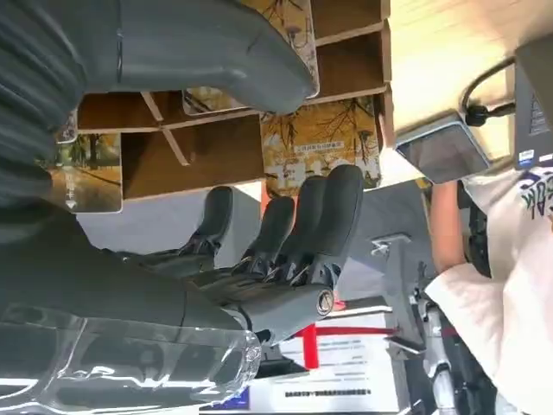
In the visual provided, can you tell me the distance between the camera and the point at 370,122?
178mm

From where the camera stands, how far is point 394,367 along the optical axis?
480.5cm

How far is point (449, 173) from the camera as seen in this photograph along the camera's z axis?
19.45 inches

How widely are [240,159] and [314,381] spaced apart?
551.1 centimetres

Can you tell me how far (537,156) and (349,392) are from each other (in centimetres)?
517.8

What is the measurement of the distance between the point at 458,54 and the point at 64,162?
0.999ft

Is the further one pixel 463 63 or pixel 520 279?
pixel 520 279

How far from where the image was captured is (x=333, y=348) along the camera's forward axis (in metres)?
5.107

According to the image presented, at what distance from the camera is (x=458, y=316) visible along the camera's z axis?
0.771 metres

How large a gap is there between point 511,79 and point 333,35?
28.5 cm

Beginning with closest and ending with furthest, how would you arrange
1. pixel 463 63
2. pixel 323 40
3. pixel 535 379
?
pixel 323 40 < pixel 463 63 < pixel 535 379

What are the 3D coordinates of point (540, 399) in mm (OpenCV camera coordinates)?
(497, 363, 659)

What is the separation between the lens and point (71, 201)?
202 mm

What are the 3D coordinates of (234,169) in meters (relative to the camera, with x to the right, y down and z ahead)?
(-0.022, -0.020, 0.199)

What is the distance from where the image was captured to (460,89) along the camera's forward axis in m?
0.351

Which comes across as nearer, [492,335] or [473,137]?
[473,137]

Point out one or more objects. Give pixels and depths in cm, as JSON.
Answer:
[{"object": "cards", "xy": [317, 143], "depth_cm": 18.3}]

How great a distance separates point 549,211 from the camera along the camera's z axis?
2.333 feet
